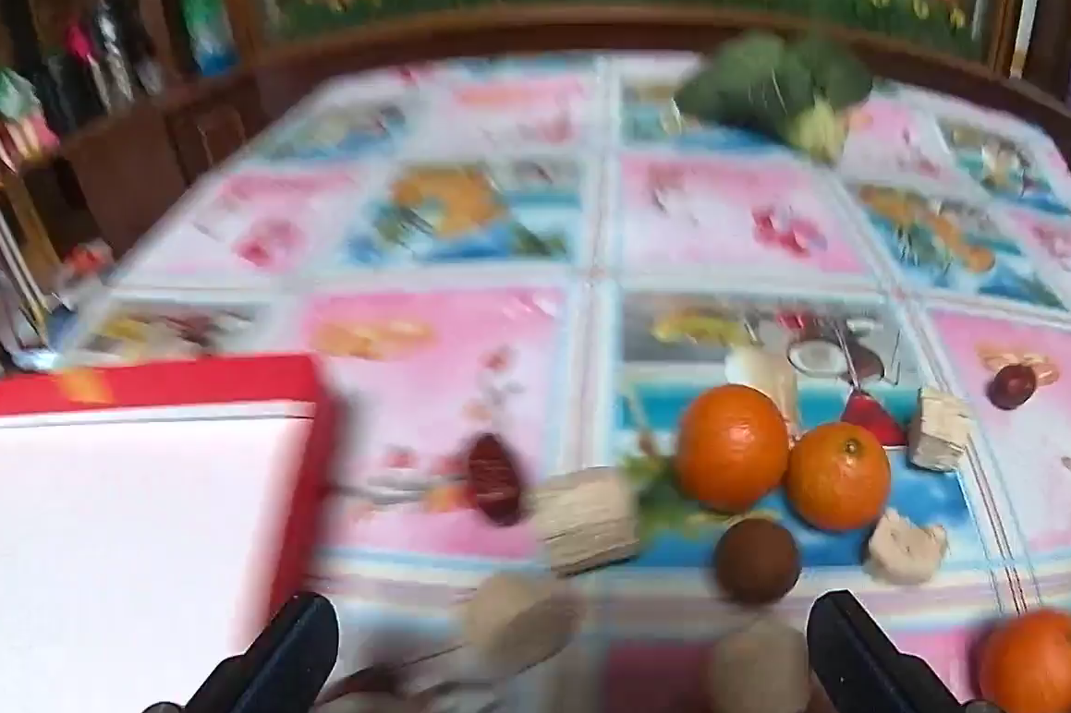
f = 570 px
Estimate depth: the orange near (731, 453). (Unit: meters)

0.147 m.

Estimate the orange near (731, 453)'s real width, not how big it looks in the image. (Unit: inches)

1.2 in.

